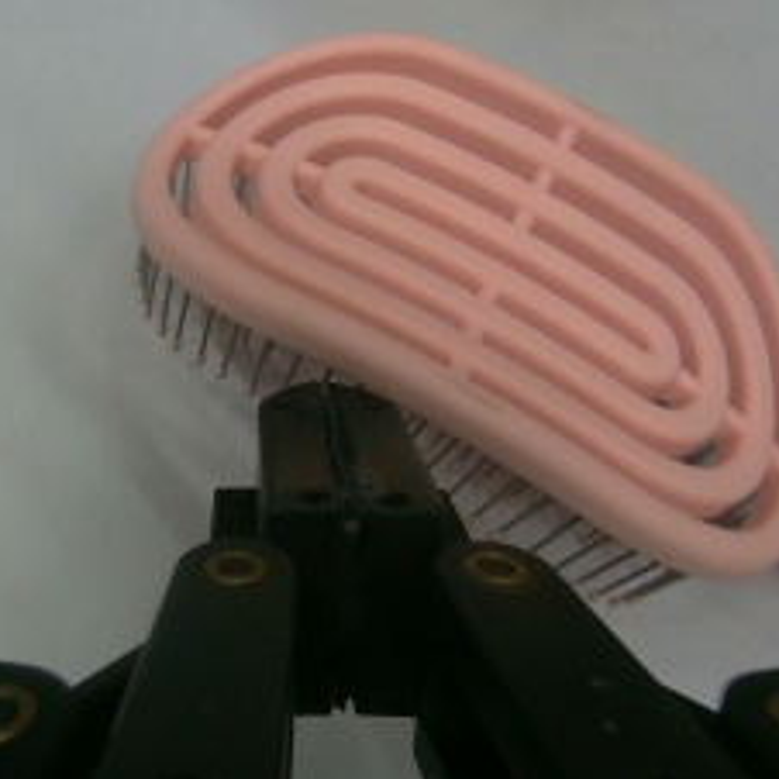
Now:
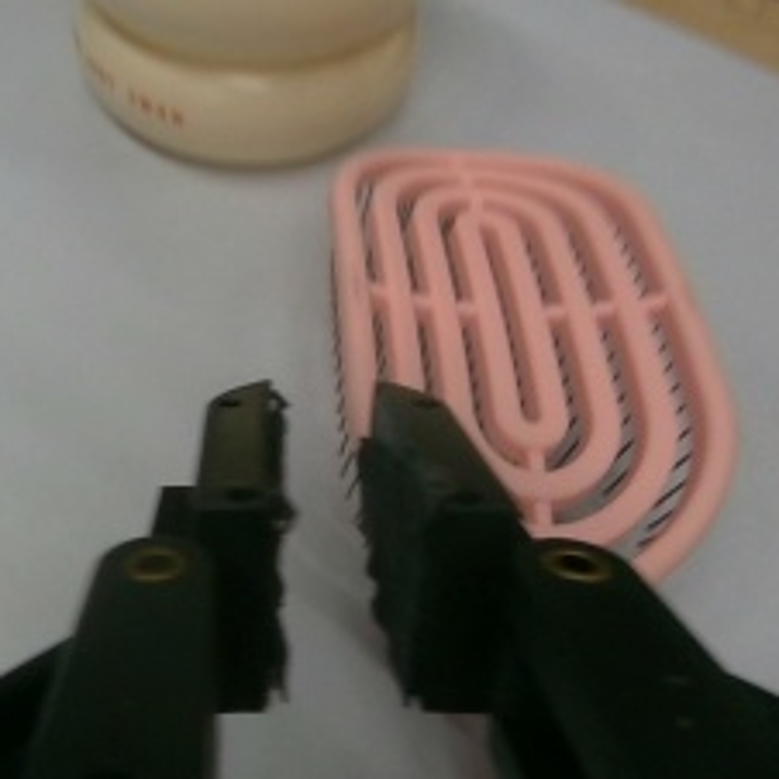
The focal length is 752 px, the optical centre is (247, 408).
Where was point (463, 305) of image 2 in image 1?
moved
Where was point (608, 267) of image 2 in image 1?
moved
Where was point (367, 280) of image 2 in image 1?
moved
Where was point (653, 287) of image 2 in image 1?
moved
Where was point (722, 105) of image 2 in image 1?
out of view
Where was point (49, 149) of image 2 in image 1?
out of view
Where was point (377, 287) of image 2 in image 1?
moved
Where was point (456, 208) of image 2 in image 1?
moved
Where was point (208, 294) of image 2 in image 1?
hidden
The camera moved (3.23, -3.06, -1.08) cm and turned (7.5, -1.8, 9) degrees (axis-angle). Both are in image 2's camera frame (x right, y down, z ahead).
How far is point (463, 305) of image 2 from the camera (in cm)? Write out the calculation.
Same point in image 1: it moved, so can't triangulate
Depth ≈ 15.2 cm
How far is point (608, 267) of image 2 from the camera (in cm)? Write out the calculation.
Same point in image 1: it moved, so can't triangulate
Depth ≈ 15.7 cm
